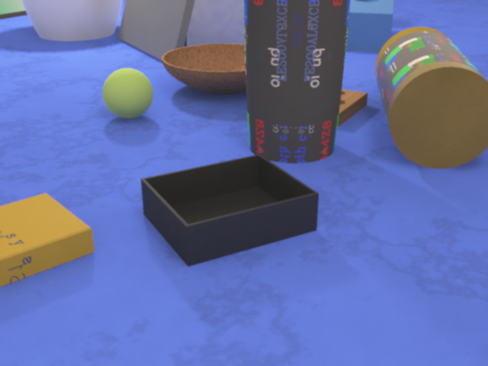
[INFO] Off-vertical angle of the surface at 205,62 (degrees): 50
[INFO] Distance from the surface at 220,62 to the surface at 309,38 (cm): 25
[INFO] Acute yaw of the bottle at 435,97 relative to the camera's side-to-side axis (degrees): 83
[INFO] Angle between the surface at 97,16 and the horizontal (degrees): 74
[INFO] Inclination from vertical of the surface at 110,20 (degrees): 20
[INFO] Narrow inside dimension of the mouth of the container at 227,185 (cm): 6
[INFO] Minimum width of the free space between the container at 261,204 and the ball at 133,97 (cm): 15
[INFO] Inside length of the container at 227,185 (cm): 7
